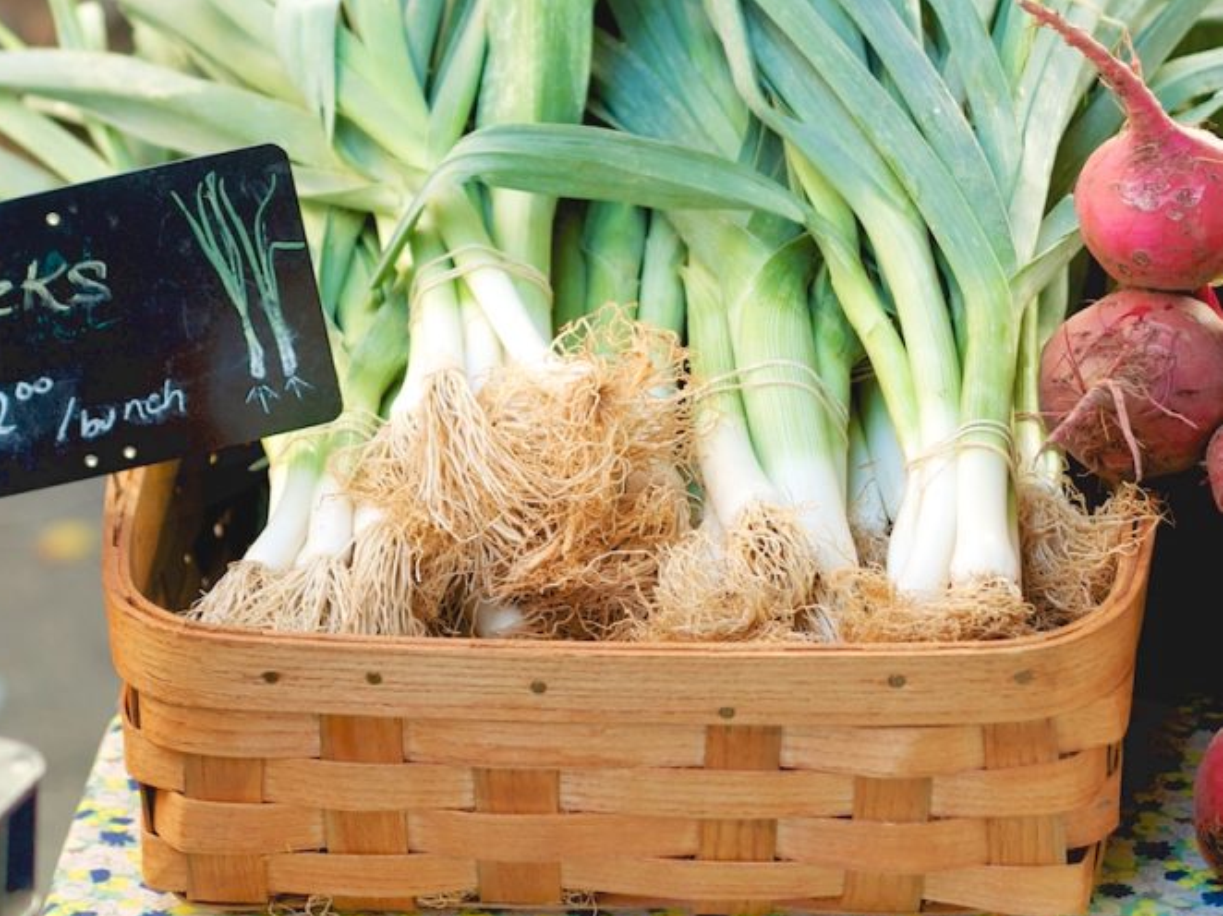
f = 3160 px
Tell me how long the woven wicker basket is, end to end. I need it in millimetres. A rough figure will do.

I make the woven wicker basket about 351 millimetres.

Can you estimate how long the basket rim is (millimetres)? A rough figure will do.

I'd put the basket rim at 369 millimetres.

